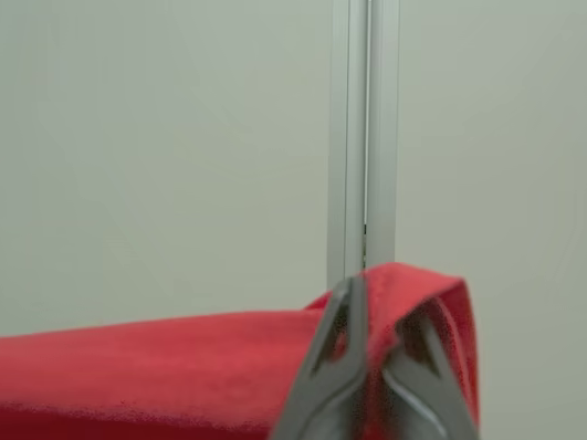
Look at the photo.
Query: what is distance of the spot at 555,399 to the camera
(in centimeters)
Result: about 48.8 cm
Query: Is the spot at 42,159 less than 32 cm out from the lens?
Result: nope
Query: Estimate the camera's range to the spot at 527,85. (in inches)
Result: about 20.9 in
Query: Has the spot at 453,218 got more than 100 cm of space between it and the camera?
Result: nope
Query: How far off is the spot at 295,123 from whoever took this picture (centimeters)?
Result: about 60.7 cm
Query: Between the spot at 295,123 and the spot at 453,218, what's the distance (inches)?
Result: about 7.9 in
